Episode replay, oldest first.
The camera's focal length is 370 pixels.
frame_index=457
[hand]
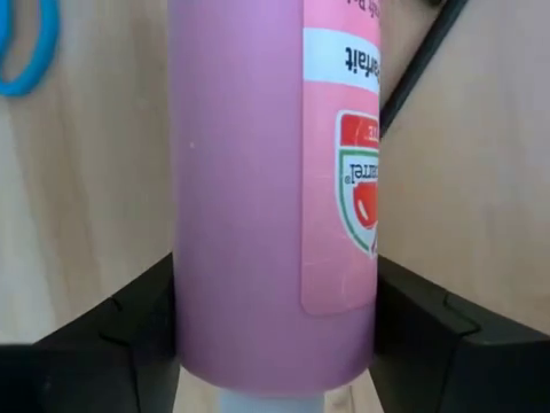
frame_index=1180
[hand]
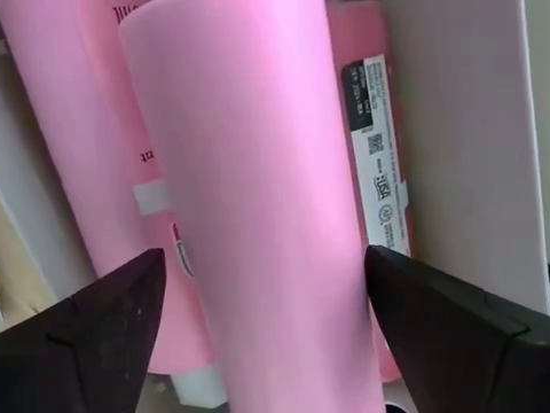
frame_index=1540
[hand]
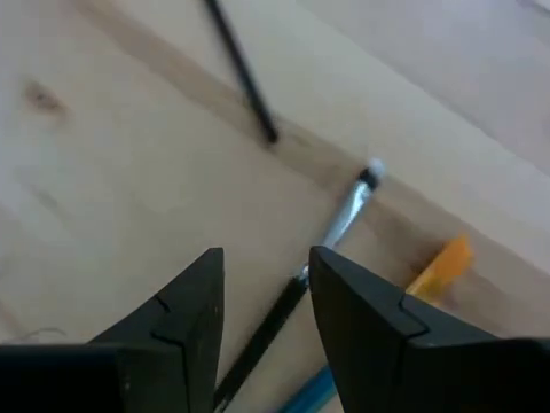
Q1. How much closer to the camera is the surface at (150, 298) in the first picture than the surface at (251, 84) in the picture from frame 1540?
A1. 0.069 meters

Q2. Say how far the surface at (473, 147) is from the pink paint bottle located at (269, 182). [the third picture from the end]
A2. approx. 0.088 meters

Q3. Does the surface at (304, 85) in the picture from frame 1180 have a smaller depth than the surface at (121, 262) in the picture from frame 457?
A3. yes

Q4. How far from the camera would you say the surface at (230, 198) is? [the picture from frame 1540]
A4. approx. 0.136 meters

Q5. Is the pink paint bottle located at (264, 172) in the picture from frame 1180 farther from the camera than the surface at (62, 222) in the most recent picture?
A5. no

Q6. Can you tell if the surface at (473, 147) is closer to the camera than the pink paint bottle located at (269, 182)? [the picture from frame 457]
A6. no

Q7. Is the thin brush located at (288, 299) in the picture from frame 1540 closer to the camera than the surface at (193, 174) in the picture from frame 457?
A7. no

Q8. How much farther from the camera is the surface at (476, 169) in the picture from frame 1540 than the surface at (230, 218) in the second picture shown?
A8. 0.054 meters

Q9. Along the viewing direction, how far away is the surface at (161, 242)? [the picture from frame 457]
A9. approx. 0.142 meters

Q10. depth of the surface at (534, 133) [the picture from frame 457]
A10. approx. 0.125 meters

